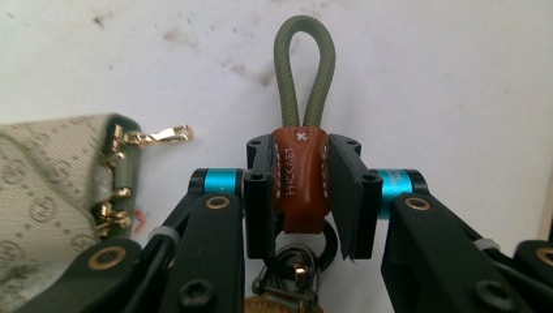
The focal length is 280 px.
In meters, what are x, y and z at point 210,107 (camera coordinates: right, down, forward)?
(-0.035, -0.026, 0.148)

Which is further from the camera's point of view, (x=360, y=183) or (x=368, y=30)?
(x=368, y=30)

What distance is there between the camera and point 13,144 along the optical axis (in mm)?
101

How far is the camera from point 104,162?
113mm

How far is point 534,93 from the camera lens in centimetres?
15.1

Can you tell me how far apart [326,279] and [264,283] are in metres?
0.03

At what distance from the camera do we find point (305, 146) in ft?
0.33

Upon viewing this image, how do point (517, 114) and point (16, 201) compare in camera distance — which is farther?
point (517, 114)

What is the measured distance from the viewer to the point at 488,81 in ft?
0.51

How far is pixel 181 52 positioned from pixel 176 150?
0.213 feet

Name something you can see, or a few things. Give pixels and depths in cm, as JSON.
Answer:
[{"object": "patterned beige pouch", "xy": [44, 196], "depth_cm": 9.5}, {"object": "key strap", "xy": [300, 157], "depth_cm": 10.1}]

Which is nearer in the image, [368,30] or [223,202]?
[223,202]

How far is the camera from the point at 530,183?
129 millimetres

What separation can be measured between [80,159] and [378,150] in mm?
127

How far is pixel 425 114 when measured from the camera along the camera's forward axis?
146 millimetres

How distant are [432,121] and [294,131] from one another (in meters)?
0.08

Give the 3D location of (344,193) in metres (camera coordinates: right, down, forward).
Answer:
(0.021, 0.011, 0.085)

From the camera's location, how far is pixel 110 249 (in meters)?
0.06
